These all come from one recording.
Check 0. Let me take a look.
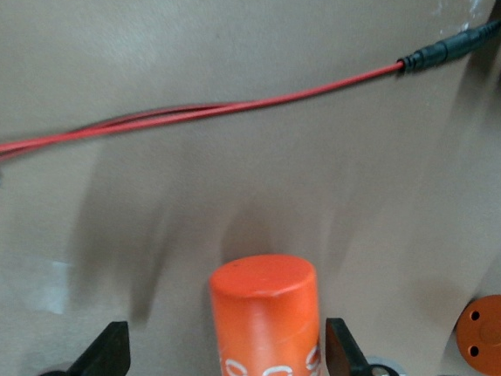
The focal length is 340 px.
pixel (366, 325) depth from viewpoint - 18.5 centimeters
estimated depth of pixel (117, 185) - 14.9 centimeters
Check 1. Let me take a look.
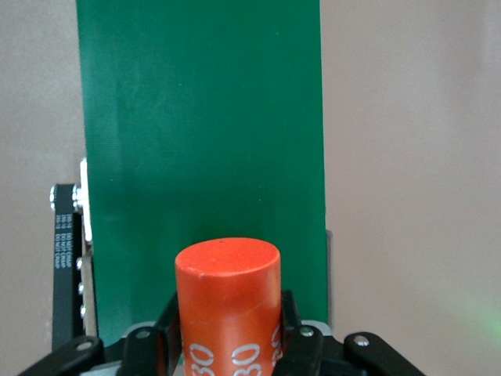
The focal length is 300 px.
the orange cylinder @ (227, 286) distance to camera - 11.4 centimeters
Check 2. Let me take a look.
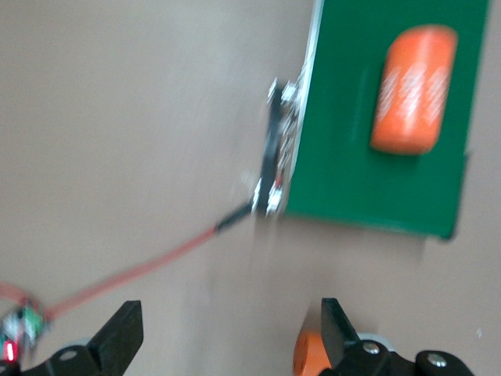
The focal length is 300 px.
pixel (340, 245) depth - 32.7 centimeters
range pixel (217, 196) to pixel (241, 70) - 13.6 centimeters
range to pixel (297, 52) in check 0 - 16.2 centimeters
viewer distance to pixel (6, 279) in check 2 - 30.6 centimeters
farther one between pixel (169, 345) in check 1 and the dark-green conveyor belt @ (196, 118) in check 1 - The dark-green conveyor belt @ (196, 118) in check 1
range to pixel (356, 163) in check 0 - 17.4 centimeters
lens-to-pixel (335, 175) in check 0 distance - 17.2 centimeters
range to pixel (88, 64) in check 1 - 16.7 centimeters
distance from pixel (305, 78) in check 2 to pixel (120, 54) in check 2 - 19.7 centimeters
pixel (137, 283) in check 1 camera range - 18.0 centimeters
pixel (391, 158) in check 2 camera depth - 26.1 centimeters
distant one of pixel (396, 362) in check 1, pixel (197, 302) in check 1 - Pixel (197, 302) in check 1
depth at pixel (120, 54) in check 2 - 31.6 centimeters
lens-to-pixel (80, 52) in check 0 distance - 14.2 centimeters
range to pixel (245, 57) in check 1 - 19.2 centimeters
